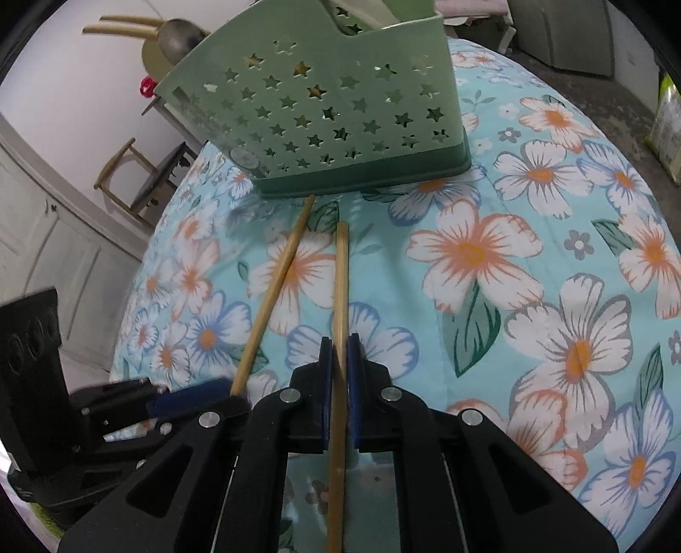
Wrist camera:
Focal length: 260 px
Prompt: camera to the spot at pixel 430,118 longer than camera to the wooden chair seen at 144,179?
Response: no

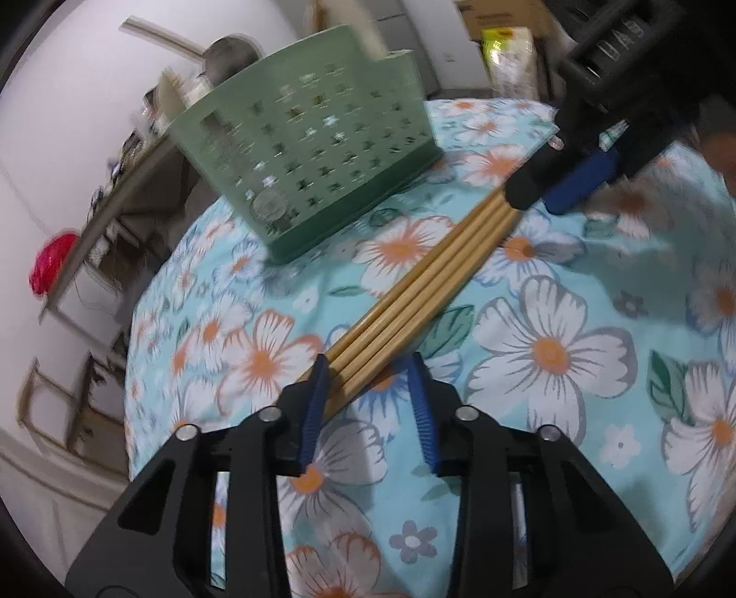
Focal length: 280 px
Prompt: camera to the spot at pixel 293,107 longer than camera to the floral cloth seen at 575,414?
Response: yes

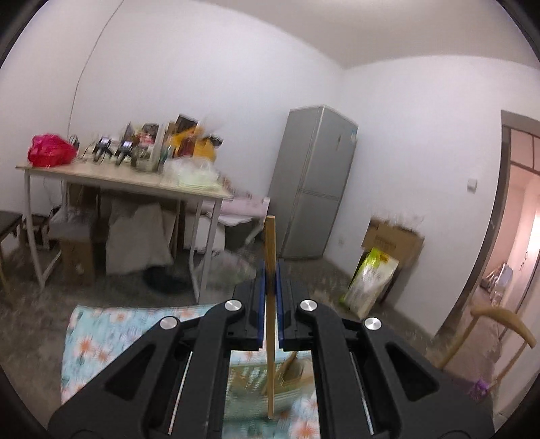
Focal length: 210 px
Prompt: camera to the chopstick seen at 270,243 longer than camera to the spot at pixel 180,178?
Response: no

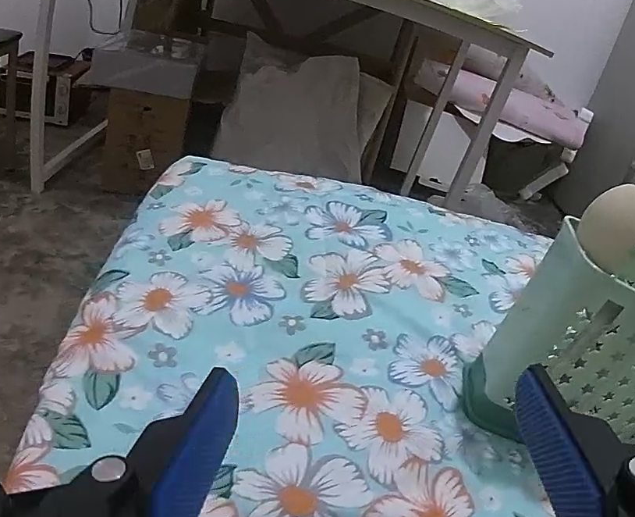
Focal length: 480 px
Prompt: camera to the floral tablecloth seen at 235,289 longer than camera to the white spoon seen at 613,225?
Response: yes

